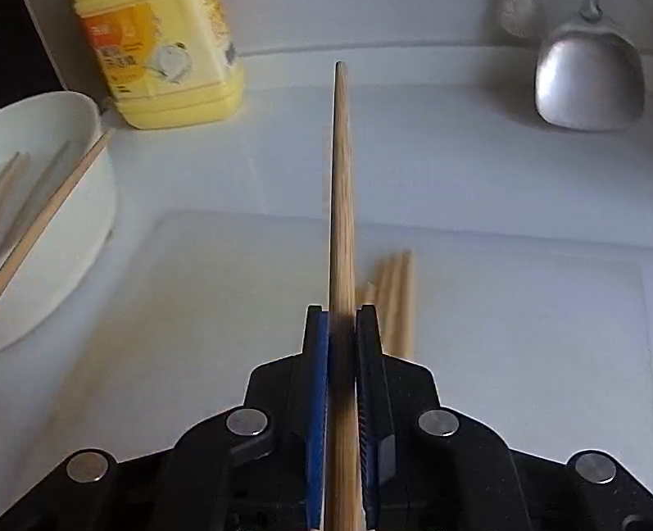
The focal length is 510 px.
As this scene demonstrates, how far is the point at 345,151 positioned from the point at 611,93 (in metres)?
0.291

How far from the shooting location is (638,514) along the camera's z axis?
0.054 m

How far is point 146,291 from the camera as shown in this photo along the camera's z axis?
1.093ft

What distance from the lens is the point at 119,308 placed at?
1.070 ft

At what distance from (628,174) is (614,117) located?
5.5 centimetres

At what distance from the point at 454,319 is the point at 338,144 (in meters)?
0.138

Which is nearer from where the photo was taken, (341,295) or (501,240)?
(341,295)

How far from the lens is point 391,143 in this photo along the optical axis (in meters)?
0.408

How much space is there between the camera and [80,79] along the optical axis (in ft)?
1.660

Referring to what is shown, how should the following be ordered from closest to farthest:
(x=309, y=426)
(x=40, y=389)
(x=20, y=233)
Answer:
(x=309, y=426), (x=40, y=389), (x=20, y=233)

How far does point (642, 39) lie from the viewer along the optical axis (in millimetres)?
374

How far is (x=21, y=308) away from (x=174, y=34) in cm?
26.6

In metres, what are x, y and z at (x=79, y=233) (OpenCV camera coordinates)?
(-0.181, -0.019, 0.340)

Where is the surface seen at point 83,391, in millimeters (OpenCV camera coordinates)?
(-152, 82, 286)

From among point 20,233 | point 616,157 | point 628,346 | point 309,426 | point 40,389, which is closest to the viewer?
point 309,426

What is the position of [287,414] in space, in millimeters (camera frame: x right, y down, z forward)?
(-7, 26, 86)

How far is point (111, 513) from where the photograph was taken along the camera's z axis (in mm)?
62

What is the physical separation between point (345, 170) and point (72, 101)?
375mm

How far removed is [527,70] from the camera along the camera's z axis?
1.387ft

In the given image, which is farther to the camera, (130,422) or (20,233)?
(20,233)

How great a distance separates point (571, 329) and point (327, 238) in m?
0.164

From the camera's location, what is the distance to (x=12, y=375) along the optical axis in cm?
31.4

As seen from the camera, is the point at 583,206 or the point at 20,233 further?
the point at 20,233
